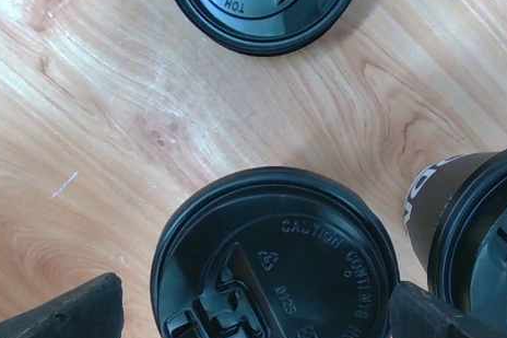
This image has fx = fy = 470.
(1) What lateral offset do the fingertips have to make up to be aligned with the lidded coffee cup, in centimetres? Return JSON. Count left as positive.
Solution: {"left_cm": -0.6}
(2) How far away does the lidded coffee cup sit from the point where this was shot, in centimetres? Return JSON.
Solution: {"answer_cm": 15.8}
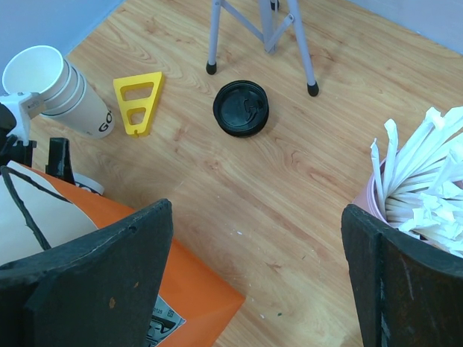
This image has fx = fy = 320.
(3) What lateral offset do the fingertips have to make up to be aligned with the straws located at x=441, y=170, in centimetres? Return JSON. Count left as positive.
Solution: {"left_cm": -17.8}
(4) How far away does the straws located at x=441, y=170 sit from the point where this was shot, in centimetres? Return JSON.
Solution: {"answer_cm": 31.9}
